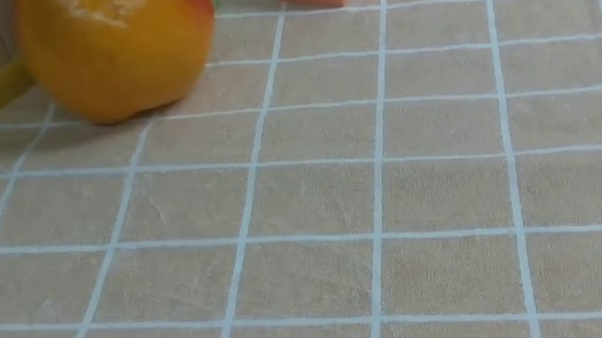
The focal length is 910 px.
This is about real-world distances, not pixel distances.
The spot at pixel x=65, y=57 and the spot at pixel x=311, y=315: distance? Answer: 14.8 centimetres
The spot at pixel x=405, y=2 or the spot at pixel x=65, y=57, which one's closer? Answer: The spot at pixel x=65, y=57
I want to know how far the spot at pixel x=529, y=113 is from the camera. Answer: 35.8 centimetres
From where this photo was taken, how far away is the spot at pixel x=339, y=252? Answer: 31.1 centimetres
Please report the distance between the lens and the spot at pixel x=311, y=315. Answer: 29.0 centimetres
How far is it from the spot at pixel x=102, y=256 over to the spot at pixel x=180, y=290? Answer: 3.6 centimetres
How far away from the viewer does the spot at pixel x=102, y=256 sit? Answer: 32.5 centimetres
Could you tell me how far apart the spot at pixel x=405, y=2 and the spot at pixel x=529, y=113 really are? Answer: 10.5 centimetres
